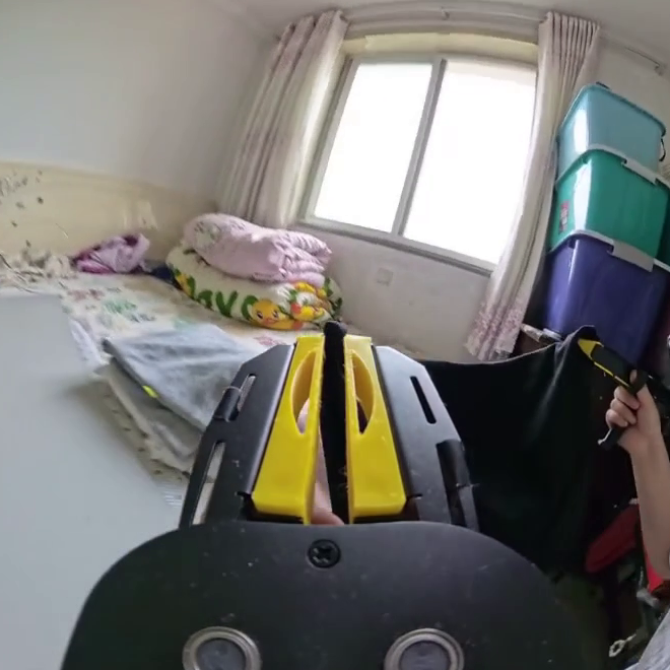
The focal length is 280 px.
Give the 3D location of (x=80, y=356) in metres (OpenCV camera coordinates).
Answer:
(-0.690, 0.063, 0.587)

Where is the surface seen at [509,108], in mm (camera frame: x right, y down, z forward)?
(1144, -1466, 1283)

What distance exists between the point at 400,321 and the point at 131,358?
4.637ft

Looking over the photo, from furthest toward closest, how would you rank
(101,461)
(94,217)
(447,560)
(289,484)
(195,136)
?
(195,136) > (94,217) > (101,461) > (289,484) > (447,560)

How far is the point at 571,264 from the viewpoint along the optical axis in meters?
0.797

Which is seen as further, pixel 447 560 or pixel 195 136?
pixel 195 136

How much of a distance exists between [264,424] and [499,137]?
82.88 inches

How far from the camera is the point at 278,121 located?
172.7cm

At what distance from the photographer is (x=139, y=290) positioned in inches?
50.85

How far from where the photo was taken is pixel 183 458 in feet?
1.325

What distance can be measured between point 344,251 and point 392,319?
21.05 inches

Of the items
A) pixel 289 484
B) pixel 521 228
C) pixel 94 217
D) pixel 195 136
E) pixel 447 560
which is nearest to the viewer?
pixel 447 560

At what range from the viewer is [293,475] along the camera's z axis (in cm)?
6.7

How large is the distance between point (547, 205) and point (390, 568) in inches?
60.75

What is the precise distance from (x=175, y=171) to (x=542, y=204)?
2.489 meters

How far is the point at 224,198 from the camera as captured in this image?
6.777 ft

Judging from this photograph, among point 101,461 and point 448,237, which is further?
point 448,237

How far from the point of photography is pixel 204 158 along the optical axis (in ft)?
6.553

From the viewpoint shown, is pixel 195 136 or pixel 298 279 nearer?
pixel 298 279

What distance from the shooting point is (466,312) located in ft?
4.830

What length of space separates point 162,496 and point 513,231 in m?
1.600

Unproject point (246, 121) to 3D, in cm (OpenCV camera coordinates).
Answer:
(-73.8, -177.6, 190.6)

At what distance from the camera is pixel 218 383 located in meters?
0.501
